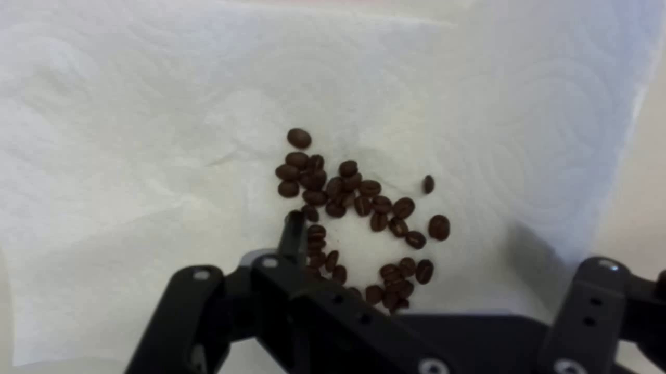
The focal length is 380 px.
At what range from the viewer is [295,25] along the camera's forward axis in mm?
155

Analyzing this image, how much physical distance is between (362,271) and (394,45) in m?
0.105

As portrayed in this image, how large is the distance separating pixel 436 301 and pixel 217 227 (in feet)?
0.374

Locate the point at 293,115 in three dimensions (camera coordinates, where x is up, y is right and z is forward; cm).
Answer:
(3.2, -1.8, 16.5)

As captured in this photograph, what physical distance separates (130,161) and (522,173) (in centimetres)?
17.7

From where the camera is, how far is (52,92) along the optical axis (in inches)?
6.49

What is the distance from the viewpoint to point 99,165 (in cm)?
17.4

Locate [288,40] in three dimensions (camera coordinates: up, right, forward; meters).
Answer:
(0.061, -0.019, 0.156)

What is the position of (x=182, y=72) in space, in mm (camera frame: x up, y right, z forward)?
(49, -64, 161)

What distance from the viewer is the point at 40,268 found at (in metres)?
0.190

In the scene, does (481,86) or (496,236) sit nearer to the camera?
(481,86)

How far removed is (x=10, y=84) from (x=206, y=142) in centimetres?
8.6

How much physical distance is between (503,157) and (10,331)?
0.866ft

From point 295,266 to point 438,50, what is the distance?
10.6 cm

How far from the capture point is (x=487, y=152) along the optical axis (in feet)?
0.557

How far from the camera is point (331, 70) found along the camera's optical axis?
0.159 metres

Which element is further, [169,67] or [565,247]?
[565,247]

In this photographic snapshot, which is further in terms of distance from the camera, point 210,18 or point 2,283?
point 2,283

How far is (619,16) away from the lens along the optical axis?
15.3cm

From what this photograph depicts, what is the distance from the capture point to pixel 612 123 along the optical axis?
16.6cm

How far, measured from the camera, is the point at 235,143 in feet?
0.554
